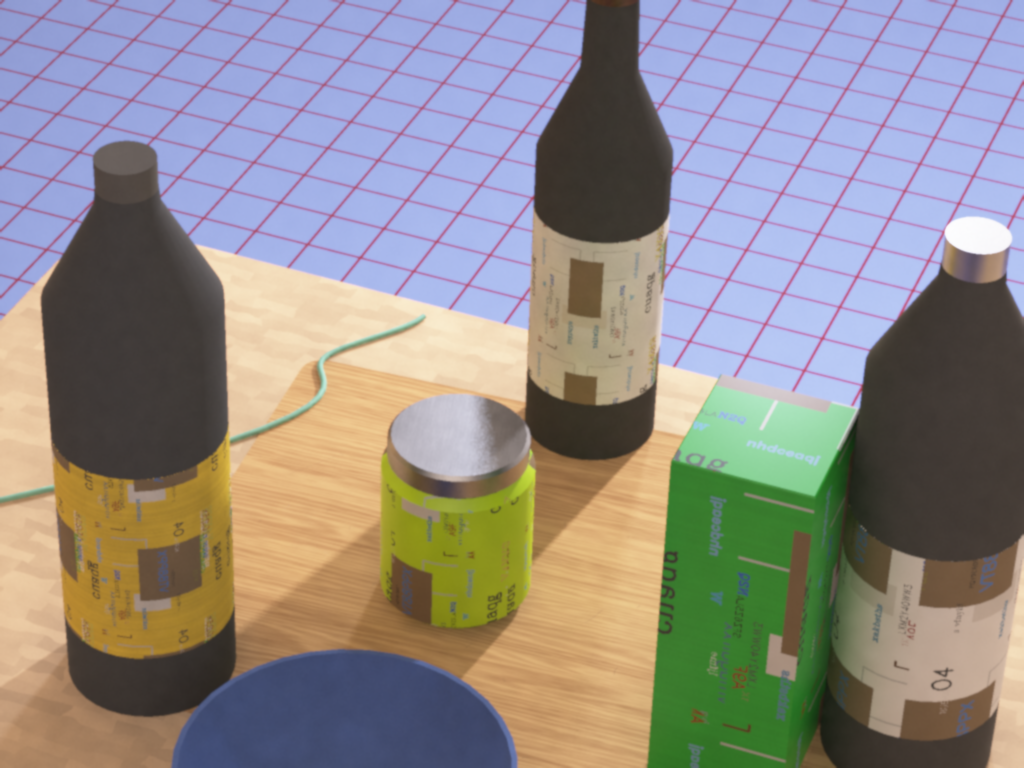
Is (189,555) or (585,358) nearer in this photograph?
(189,555)

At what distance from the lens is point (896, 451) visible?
140.1 centimetres

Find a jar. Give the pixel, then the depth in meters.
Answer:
(457,511), 1.557 meters

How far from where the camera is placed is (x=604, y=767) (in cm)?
152.8

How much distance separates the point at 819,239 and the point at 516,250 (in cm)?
31.8

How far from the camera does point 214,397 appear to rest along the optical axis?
1.458 m

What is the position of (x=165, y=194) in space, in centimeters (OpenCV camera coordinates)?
(-36.5, -19.9, 316.7)

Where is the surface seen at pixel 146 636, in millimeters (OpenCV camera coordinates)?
(-184, 127, 1516)

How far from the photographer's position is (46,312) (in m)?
1.430

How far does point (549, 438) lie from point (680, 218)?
144.8 centimetres

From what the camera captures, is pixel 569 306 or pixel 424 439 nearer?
pixel 424 439

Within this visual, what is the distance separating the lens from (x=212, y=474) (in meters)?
1.482

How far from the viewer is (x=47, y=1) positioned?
137.42 inches

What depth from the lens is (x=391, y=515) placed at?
62.27 inches

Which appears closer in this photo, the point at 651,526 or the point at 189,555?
the point at 189,555

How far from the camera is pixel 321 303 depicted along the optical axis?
72.95 inches

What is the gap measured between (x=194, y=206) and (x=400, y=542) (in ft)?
5.290

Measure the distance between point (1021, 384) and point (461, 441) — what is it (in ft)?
1.059
